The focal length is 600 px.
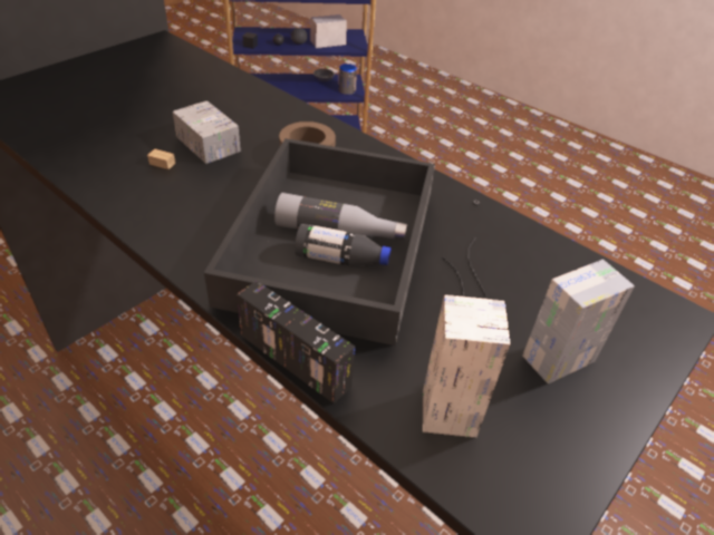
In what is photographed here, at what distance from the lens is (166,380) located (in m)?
1.95

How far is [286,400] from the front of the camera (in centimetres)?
192.2

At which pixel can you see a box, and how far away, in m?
[576, 320], 0.787 m

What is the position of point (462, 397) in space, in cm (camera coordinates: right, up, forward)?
(13.1, -16.2, 75.1)

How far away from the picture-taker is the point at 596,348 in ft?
2.90

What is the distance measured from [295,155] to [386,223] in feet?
0.89

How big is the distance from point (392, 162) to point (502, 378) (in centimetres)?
48.2

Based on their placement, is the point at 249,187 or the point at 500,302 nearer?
the point at 500,302

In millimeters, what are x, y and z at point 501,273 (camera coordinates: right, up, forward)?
(252, -11, 1049)

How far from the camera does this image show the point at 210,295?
0.94 metres

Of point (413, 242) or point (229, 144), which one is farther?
point (229, 144)

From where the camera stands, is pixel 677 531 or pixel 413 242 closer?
pixel 413 242

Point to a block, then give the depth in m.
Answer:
[161,158], 1.210 m

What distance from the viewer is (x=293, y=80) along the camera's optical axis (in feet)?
8.60

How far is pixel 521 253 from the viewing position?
1091 mm

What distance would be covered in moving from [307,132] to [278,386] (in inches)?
37.98

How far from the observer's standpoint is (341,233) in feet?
3.33

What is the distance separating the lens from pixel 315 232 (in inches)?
39.86

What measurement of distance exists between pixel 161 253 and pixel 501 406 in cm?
61.4
